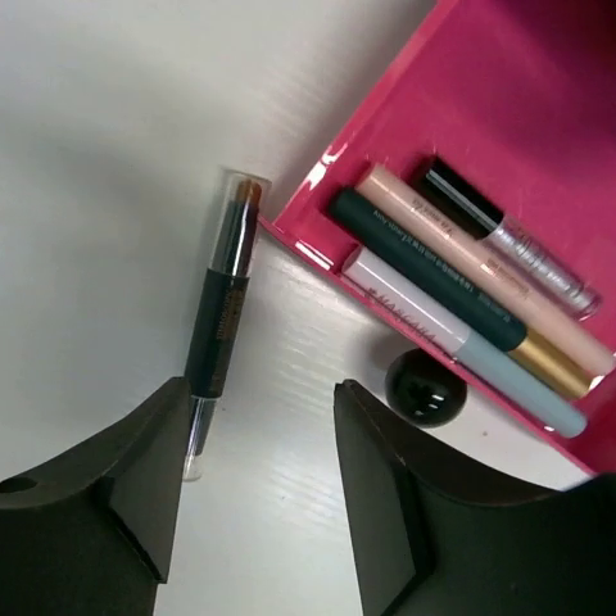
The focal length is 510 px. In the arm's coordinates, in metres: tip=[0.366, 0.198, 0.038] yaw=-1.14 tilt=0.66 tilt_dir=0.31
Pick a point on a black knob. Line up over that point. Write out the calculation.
Black knob: at (425, 392)
Going straight down, the gripper lands at: (249, 338)
Error right in the image ≈ 0.063 m
Error up in the image ≈ -0.014 m
Image right, in the arm's axes = (cos(yaw), sin(yaw)) = (cos(-1.14), sin(-1.14)) = (0.418, -0.909)
Image up, in the arm's axes = (-sin(yaw), cos(yaw)) = (0.909, 0.418)
Move = error right * image right + error up * image up = 0.063 * (0.418, -0.909) + (-0.014) * (0.909, 0.418) = (0.014, -0.063) m
Goal = tip + move = (0.366, 0.198) + (0.014, -0.063) = (0.380, 0.135) m
Length of the move = sqrt(0.014^2 + (-0.063)^2) = 0.065 m
Lined up to begin with (within 0.02 m)? 0.065 >= 0.02, so no
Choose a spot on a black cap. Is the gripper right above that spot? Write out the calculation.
Black cap: at (448, 191)
Going straight down, the gripper lands at: (249, 338)
Error right in the image ≈ 0.070 m
Error up in the image ≈ 0.057 m
Image right, in the arm's axes = (cos(yaw), sin(yaw)) = (cos(-1.14), sin(-1.14)) = (0.418, -0.909)
Image up, in the arm's axes = (-sin(yaw), cos(yaw)) = (0.909, 0.418)
Move = error right * image right + error up * image up = 0.070 * (0.418, -0.909) + 0.057 * (0.909, 0.418) = (0.081, -0.040) m
Goal = tip + move = (0.366, 0.198) + (0.081, -0.040) = (0.447, 0.158) m
Length of the move = sqrt(0.081^2 + (-0.040)^2) = 0.090 m
Lined up (within 0.02 m)? 0.090 >= 0.02, so no
